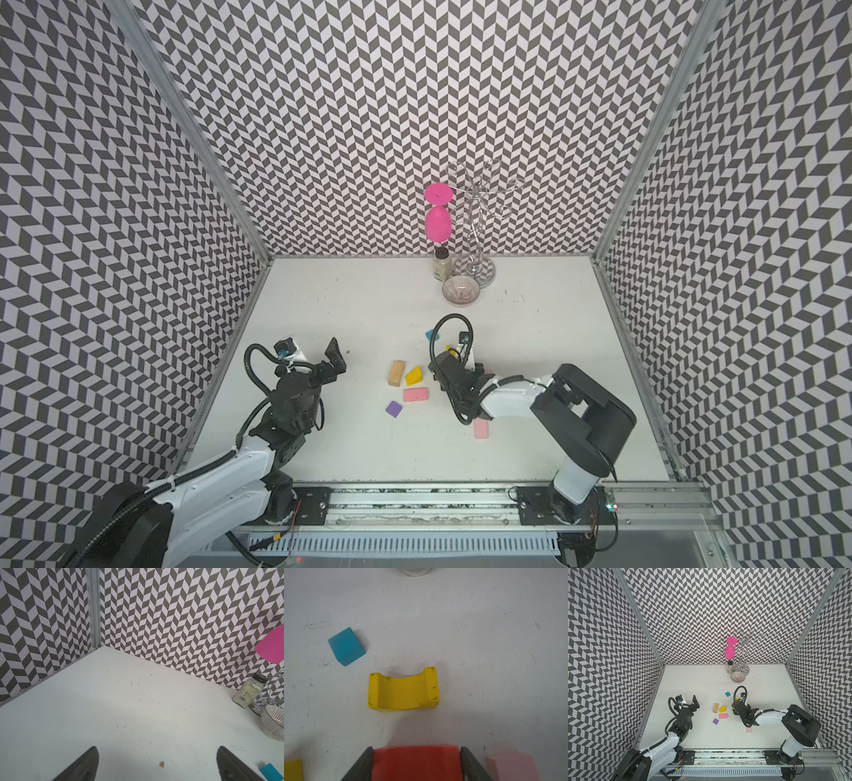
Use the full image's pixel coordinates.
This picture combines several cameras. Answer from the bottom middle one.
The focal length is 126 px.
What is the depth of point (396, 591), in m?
0.18
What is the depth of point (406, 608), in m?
0.17
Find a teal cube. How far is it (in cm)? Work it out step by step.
Pixel: (347, 646)
Edge pixels: (334, 654), (357, 639)
Size in the image = √((357 − 334)² + (654 − 639)²) = 27 px
Actual size ≈ 2.9 cm
Depth = focal length × actual size ÷ size in the image = 126 × 2.9 ÷ 27 = 13.5 cm
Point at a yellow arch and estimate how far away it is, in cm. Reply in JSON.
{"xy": [403, 691], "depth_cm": 11.6}
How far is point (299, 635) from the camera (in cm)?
17.1
